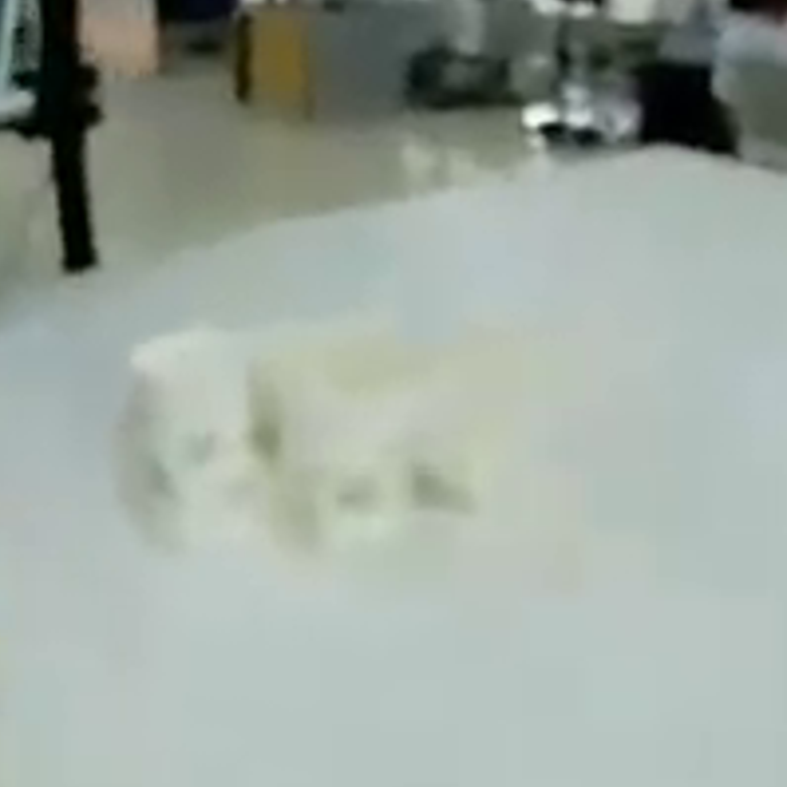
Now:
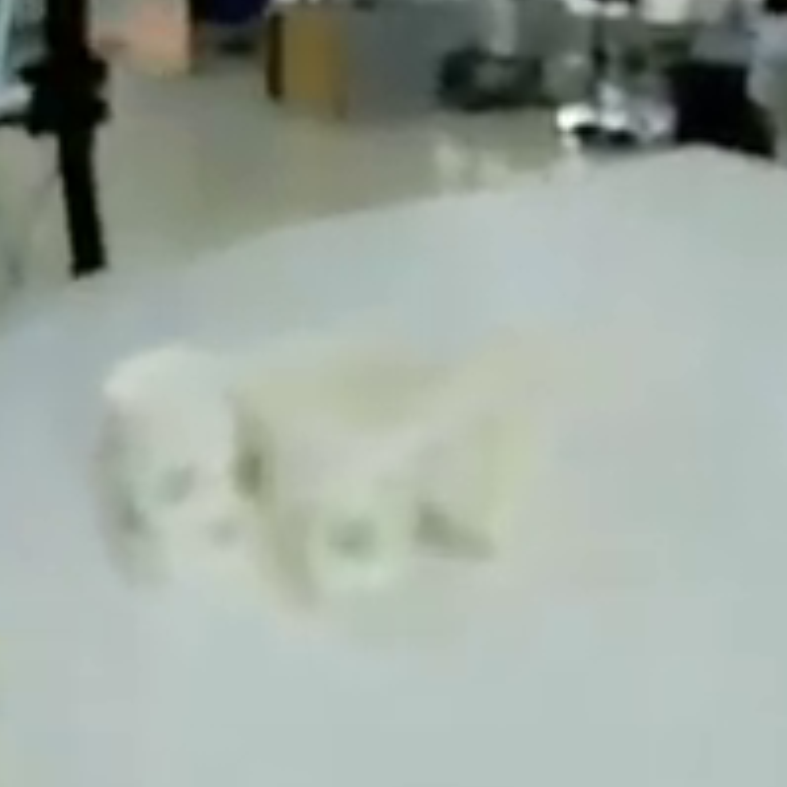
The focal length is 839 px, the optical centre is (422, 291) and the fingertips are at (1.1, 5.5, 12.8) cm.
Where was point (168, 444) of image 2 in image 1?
[189, 413]
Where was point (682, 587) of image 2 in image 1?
[657, 558]
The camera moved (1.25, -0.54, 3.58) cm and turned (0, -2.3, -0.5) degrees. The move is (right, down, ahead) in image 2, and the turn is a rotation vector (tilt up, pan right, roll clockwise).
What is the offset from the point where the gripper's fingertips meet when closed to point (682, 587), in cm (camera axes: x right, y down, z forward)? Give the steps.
Same point in image 1: (657, 558)
Lens distortion: too large to triangulate
Estimated depth: about 34.2 cm
Right of the camera: about 11.5 cm
Down from the camera: about 13.1 cm
From the fingertips = (right, down, depth) - fingertips = (11.5, 13.1, 34.2) - (1.1, 5.5, 12.8) = (10.4, 7.6, 21.4) cm
Would closing now pinch that exact spot? no
